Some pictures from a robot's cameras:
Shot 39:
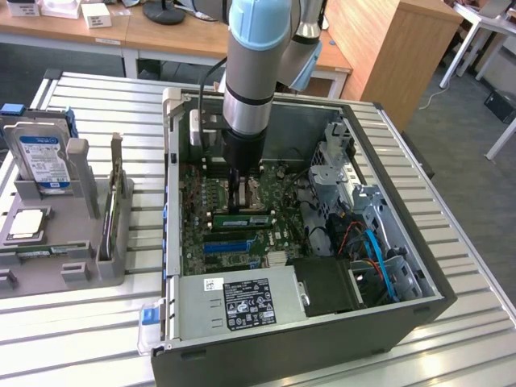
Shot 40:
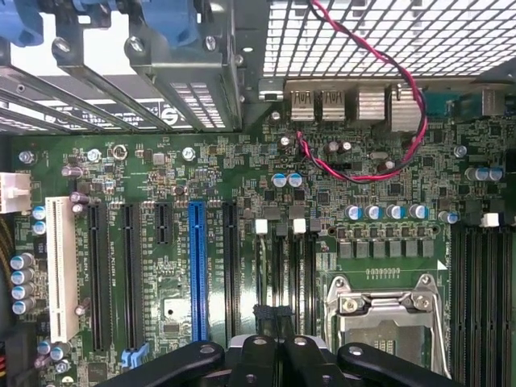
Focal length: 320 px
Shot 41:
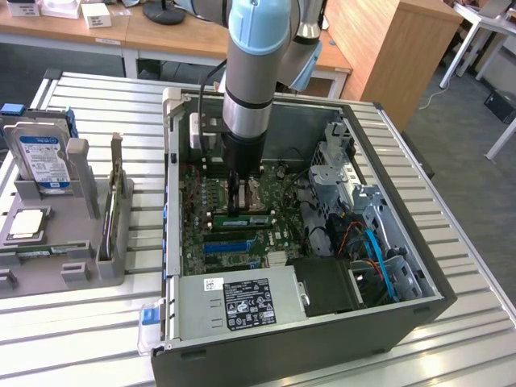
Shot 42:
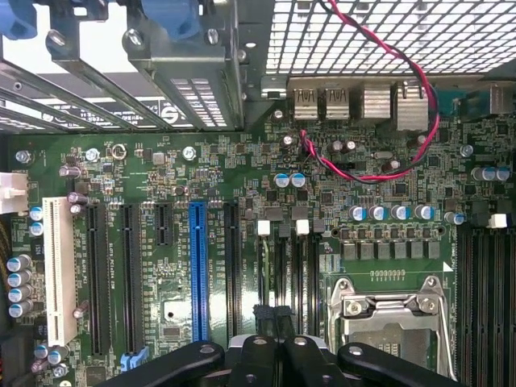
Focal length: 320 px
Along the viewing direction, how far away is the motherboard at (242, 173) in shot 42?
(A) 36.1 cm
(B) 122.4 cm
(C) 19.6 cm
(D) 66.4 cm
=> (C) 19.6 cm
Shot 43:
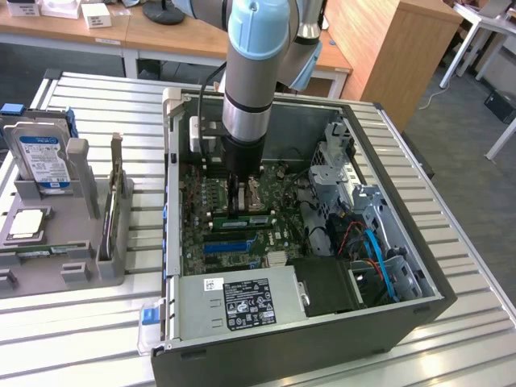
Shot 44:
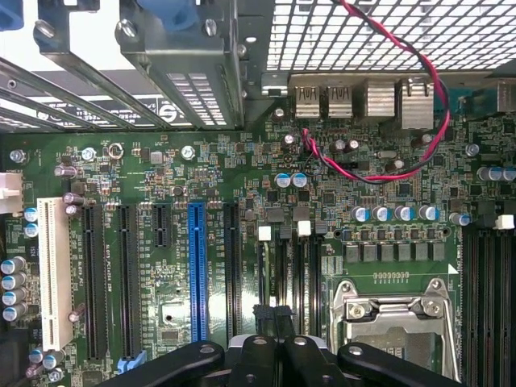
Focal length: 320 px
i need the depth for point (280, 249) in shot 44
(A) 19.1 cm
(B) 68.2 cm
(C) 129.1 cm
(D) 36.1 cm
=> (A) 19.1 cm
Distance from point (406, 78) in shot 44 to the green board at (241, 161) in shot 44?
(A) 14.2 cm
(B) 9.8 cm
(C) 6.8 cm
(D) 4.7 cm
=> (B) 9.8 cm
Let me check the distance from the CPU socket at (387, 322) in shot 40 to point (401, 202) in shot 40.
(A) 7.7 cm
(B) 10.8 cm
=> (A) 7.7 cm
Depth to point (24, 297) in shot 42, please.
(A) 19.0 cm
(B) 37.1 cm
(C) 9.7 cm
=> (A) 19.0 cm
